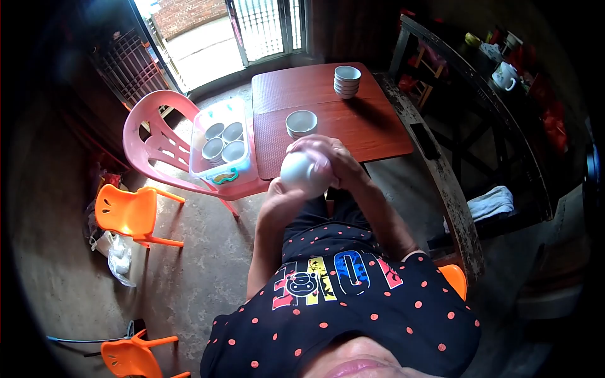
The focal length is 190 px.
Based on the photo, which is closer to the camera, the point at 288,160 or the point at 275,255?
the point at 288,160

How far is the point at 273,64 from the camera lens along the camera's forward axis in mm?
1494

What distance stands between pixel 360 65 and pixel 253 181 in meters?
0.783

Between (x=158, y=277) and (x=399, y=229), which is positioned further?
(x=158, y=277)

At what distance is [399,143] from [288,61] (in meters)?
1.394

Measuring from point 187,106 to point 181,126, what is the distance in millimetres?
1032

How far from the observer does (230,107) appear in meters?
0.735

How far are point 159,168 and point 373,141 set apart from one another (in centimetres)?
157.9

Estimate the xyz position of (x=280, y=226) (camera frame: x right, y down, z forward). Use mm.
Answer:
(-43, 73, 364)

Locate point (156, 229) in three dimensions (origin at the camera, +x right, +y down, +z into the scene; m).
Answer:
(-1.110, 0.317, 1.133)

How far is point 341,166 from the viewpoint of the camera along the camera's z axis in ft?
1.051

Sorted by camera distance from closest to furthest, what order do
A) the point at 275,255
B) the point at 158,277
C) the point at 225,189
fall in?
the point at 275,255 < the point at 225,189 < the point at 158,277

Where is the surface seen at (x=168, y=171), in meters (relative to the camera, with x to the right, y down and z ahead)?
(-1.102, -0.132, 1.308)

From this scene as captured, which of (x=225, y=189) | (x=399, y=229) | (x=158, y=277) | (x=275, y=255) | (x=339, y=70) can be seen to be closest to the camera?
(x=399, y=229)

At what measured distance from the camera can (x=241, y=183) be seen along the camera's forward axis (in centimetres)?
75.8

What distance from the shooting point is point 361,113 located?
69.3cm

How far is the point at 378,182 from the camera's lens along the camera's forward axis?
120.4 centimetres

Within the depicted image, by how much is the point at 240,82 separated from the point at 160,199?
1231 mm

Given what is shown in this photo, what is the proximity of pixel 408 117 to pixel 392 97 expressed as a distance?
0.130m

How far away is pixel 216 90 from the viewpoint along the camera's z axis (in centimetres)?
150.8

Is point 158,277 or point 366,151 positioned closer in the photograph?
point 366,151

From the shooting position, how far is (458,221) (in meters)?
0.566

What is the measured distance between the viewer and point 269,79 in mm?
813
